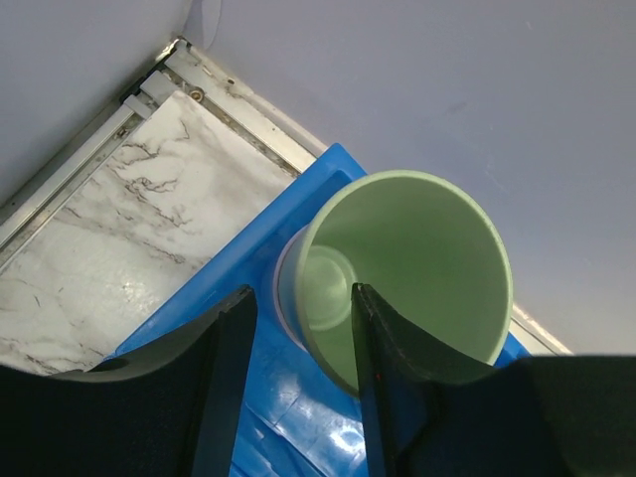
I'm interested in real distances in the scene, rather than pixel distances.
Straight-line distance, the spot at pixel (368, 118) to the spot at pixel (239, 221): 12.1 centimeters.
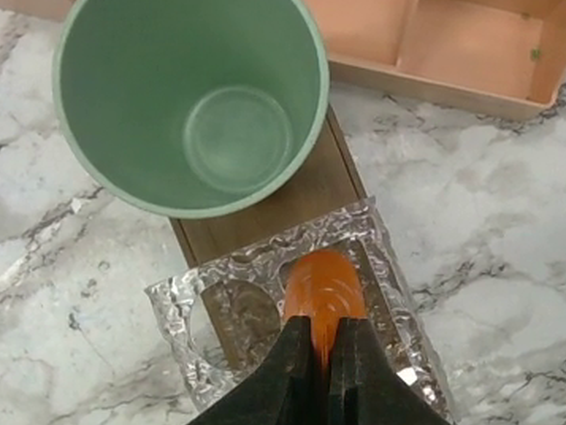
Straight-line distance, the spot at pixel (10, 333) to the spot at pixel (62, 95): 20.5 centimeters.
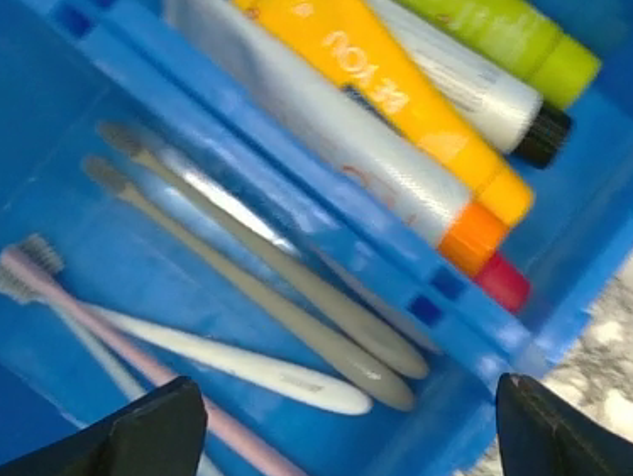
Straight-line distance, the spot at pixel (254, 458) to the spot at pixel (263, 246): 9.5 centimeters.
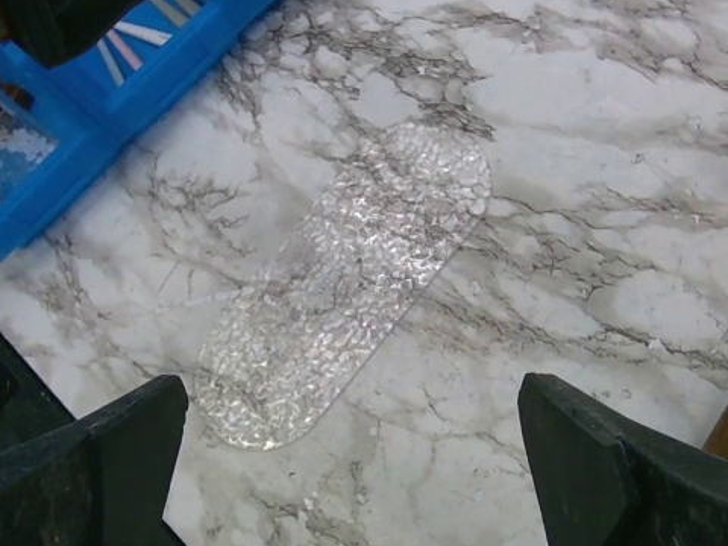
Straight-line distance, the spot at pixel (608, 72) to the spot at pixel (390, 420): 30.1 centimeters.
